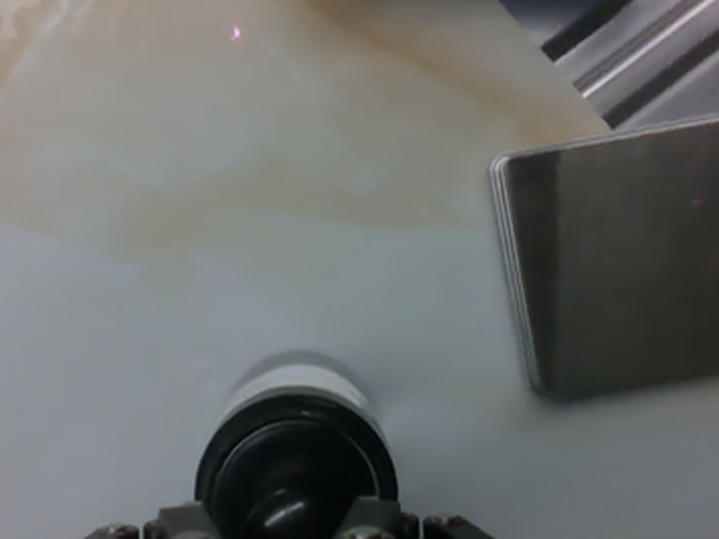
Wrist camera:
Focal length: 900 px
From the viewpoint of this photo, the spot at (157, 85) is 39 cm away.
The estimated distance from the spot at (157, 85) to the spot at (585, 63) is 19 cm.
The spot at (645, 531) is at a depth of 41 cm.
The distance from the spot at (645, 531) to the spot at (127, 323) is 24 cm.
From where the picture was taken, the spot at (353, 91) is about 39 cm away.
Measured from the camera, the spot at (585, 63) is 40 cm away.
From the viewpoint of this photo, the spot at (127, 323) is 39 cm away.
